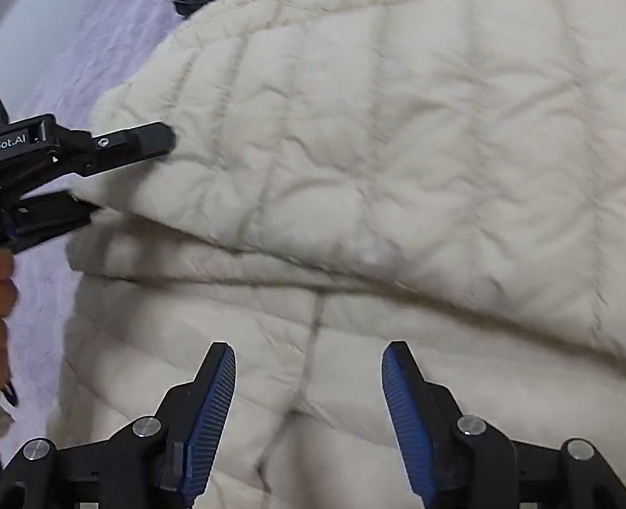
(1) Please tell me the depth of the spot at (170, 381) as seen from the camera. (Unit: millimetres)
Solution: About 178 millimeters.
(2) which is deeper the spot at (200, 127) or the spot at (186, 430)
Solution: The spot at (200, 127).
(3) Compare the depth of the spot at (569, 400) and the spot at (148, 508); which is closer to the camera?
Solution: The spot at (148, 508).
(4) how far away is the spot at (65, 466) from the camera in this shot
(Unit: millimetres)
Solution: About 62 millimeters.
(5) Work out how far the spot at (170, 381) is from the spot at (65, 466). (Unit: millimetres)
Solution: About 120 millimeters.
